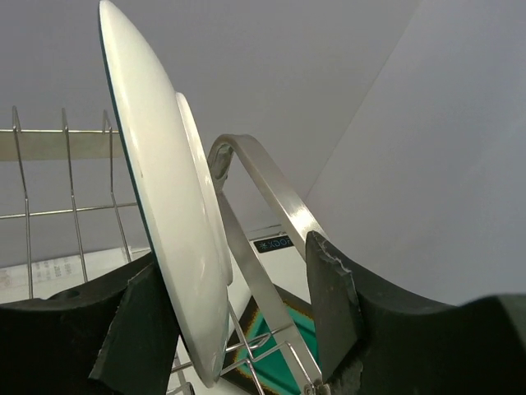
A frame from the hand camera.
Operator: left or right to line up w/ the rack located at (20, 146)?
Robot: left
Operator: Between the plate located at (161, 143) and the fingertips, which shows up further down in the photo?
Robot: The fingertips.
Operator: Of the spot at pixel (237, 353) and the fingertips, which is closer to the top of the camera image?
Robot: The fingertips.
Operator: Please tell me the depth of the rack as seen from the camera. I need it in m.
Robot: 0.230
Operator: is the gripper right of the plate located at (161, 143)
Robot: Yes.
